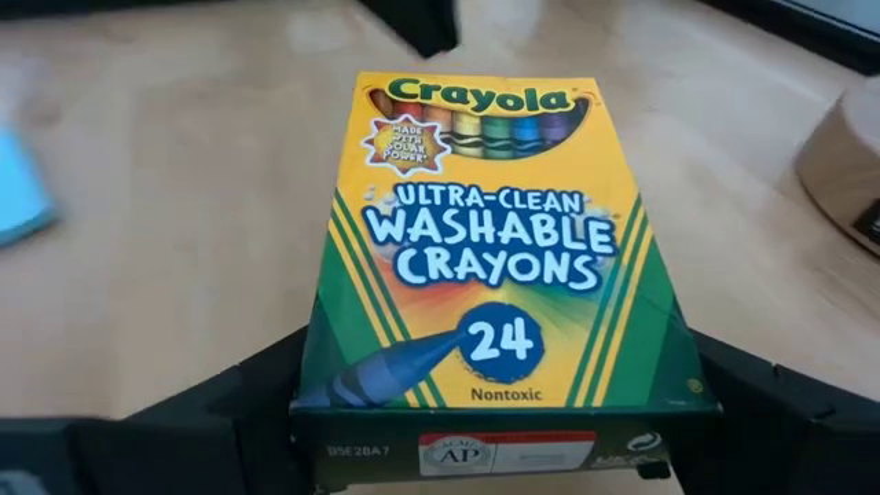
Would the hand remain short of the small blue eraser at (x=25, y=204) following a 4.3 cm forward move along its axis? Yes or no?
yes
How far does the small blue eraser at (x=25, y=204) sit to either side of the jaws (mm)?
181 mm left
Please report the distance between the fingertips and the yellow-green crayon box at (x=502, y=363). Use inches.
about 1.4 in
